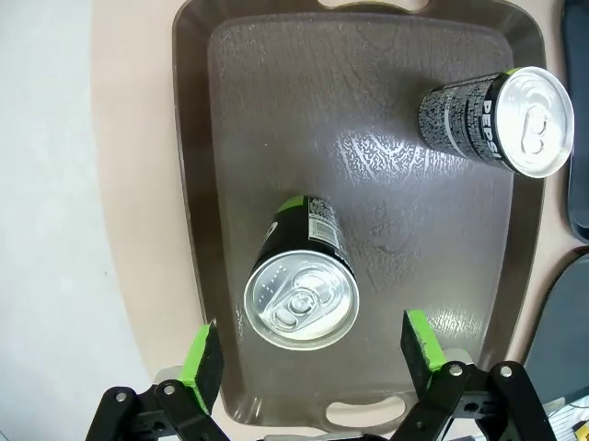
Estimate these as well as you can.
1. Work out how far the spot at x=121, y=136 is from the camera's viewpoint. Use metres.
0.243 meters or so.
2. Work out how far the spot at x=456, y=48 is from the camera's viewpoint. Use metres.
0.214 meters or so.
3. Work out how far the spot at x=382, y=26 is from the camera's viewpoint. Use metres.
0.212 meters or so.
